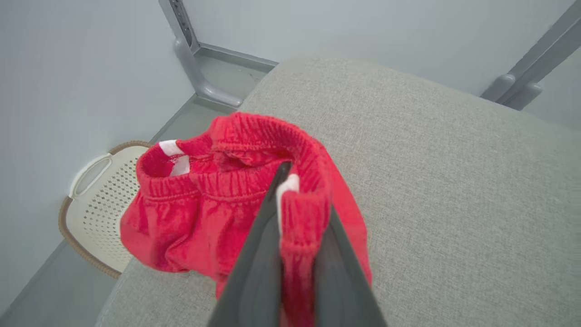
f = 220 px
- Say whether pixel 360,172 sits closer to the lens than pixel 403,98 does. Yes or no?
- yes
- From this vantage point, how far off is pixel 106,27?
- Maybe 40.5 cm.
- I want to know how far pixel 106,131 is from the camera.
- Looks like 48.4 cm.
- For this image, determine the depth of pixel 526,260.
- About 19.5 cm from the camera.
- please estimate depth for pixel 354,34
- The depth is 59.9 cm.
